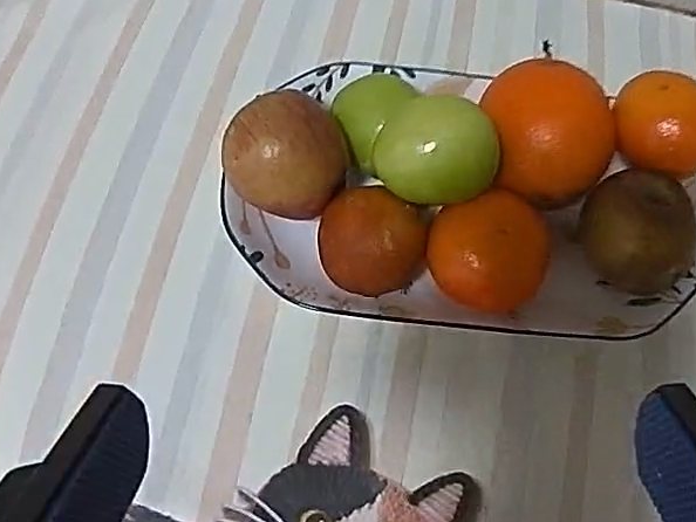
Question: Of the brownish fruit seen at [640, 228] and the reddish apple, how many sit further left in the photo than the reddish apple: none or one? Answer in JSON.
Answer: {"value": "none"}

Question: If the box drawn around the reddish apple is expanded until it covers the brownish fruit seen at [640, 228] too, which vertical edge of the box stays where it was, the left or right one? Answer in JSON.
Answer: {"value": "left"}

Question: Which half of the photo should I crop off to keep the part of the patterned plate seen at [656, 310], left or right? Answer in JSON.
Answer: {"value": "left"}

